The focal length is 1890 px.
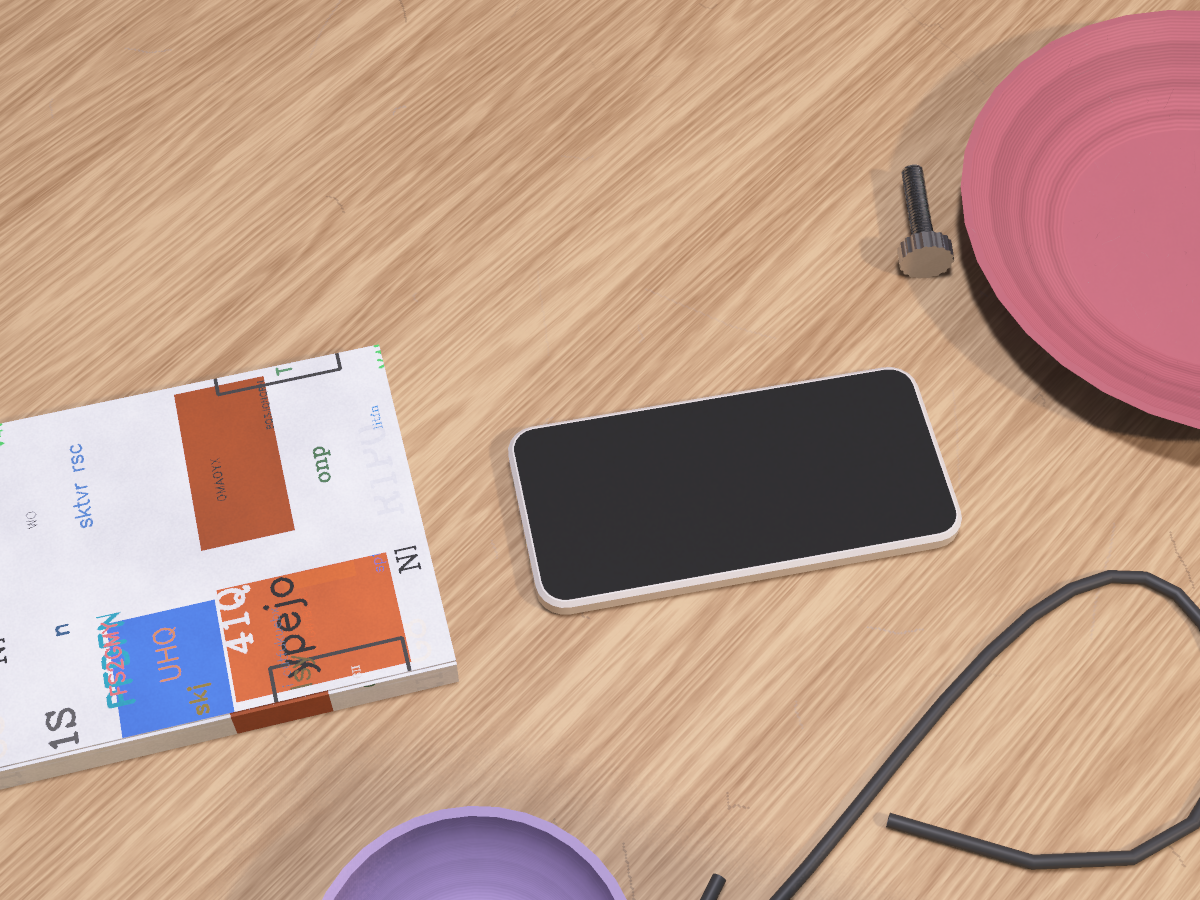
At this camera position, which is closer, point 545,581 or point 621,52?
point 545,581

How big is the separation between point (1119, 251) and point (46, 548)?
382mm

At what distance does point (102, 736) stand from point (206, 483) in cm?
9.0

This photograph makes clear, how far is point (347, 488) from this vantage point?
61.1 cm

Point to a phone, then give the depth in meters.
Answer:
[730,489], 0.619 meters

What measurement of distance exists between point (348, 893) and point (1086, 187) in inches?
14.45

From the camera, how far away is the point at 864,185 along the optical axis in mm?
694

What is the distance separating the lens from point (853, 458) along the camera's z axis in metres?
0.626

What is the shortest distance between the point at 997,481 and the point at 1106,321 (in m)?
0.076

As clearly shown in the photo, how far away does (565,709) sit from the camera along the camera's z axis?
588 mm

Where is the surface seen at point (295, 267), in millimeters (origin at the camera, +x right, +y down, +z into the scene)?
(-108, -65, 673)

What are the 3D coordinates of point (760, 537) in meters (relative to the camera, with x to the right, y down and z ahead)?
(0.052, 0.028, 0.610)

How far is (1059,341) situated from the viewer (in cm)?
63.4

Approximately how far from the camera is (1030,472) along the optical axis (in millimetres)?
633

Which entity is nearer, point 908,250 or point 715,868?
point 715,868

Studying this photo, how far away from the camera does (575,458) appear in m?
0.624

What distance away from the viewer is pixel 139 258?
0.674 m

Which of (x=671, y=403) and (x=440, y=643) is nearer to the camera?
(x=440, y=643)
